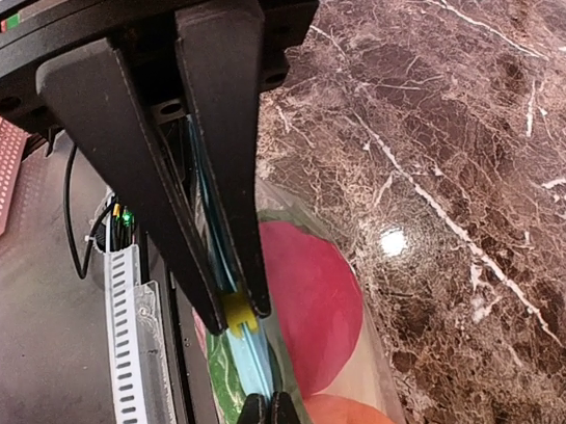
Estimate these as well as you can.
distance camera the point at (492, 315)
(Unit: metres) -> 0.217 m
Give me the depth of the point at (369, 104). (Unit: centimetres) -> 34.9 cm
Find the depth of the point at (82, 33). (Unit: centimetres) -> 6.1 cm
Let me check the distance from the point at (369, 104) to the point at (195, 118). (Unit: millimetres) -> 310 mm
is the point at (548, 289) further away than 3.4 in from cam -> yes
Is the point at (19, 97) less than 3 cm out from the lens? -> no
